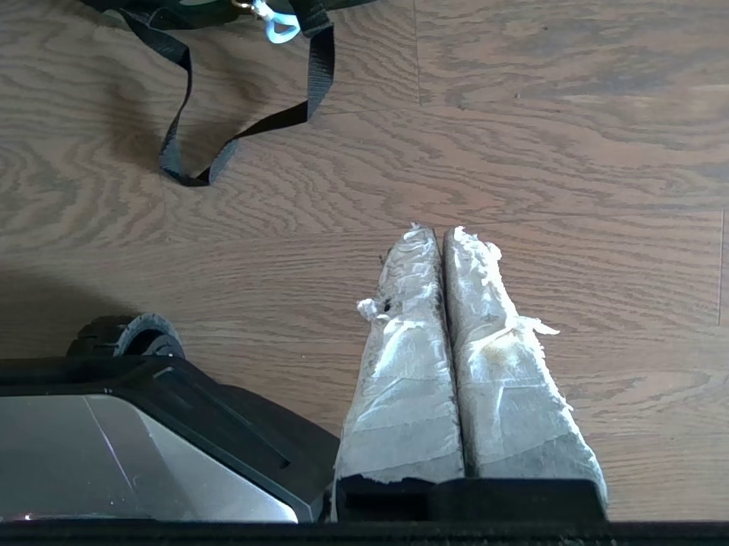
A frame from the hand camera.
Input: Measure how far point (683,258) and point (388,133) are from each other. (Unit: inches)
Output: 13.7 in
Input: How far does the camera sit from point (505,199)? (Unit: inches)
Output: 20.7 in
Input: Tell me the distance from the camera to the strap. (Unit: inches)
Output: 20.9 in
